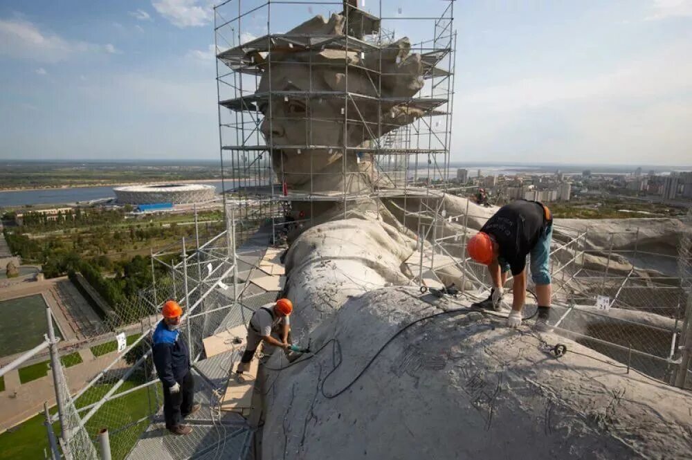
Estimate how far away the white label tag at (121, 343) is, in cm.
516.4
